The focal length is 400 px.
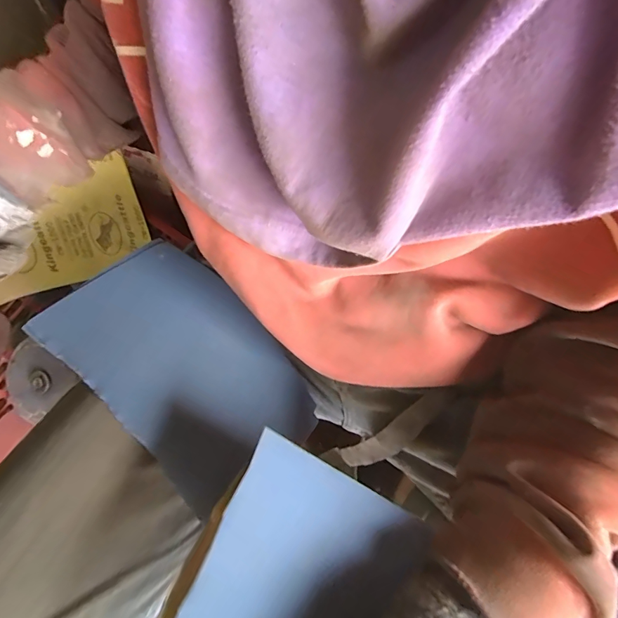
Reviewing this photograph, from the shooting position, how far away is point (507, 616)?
0.18 m

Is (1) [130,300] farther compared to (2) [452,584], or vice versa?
(1) [130,300]

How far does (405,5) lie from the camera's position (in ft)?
0.42

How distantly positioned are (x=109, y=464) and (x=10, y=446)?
0.41 m

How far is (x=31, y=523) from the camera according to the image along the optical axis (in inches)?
8.81

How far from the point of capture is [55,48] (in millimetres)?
314

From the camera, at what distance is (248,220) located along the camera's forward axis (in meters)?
0.25

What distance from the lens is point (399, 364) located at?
28.8 cm

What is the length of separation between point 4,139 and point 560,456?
1.424 feet

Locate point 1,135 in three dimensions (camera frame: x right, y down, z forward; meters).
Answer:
(-0.231, -0.131, 0.300)

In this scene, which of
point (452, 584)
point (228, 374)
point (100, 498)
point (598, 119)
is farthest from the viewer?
point (228, 374)

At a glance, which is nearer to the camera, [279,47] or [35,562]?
[279,47]

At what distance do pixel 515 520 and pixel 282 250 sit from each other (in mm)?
206

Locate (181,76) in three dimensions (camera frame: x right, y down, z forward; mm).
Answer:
(-55, -101, 174)

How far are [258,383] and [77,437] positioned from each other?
0.13m

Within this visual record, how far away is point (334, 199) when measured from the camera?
18.7 centimetres

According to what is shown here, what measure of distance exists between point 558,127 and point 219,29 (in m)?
0.13

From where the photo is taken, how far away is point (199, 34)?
0.16 m

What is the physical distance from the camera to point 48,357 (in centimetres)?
53.0

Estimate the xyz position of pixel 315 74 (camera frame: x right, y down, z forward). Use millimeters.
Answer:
(3, -95, 162)

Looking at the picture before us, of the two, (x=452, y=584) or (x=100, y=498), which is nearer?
(x=452, y=584)

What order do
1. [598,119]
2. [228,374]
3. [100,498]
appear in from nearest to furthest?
1. [598,119]
2. [100,498]
3. [228,374]

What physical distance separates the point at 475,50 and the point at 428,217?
3.03 inches
